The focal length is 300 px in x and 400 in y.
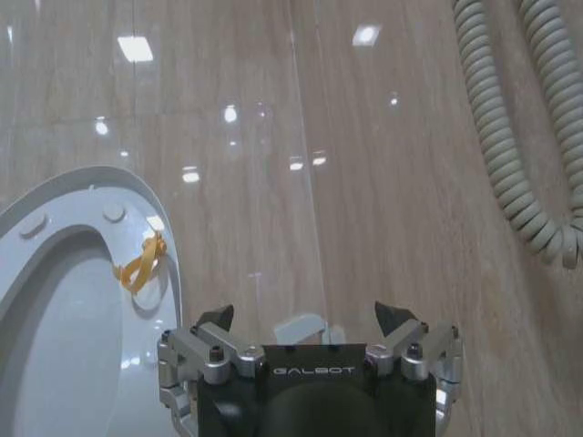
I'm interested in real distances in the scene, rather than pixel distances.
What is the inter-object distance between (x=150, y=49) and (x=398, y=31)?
2.610ft

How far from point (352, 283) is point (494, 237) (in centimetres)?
32.1

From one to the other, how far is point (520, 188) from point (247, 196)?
0.709 metres

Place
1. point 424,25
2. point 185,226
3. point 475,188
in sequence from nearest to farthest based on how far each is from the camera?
point 475,188, point 424,25, point 185,226

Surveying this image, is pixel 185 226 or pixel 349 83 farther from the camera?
pixel 185 226

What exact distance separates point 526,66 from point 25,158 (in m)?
1.027

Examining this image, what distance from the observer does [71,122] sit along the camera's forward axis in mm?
793

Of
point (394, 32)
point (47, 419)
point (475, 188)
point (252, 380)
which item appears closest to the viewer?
point (252, 380)

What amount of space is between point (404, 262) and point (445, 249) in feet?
0.226

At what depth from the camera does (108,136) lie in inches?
31.50

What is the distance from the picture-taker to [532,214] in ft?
0.510

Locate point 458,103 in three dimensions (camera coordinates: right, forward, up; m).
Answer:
(0.131, 0.235, 0.071)

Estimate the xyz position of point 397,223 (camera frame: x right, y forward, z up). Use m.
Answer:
(0.119, 0.341, -0.001)

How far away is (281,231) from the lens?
2.665 feet

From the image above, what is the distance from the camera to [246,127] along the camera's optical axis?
0.854 meters

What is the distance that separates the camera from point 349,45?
45.6cm

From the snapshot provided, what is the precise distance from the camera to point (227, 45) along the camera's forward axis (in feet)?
2.921

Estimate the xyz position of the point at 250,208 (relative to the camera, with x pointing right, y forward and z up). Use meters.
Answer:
(-0.120, 0.815, 0.028)

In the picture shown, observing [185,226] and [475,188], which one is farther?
[185,226]

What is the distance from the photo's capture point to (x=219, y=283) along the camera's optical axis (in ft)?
2.536

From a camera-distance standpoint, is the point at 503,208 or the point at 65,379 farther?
the point at 65,379

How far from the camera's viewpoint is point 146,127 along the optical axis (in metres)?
0.818

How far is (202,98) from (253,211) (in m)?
0.292
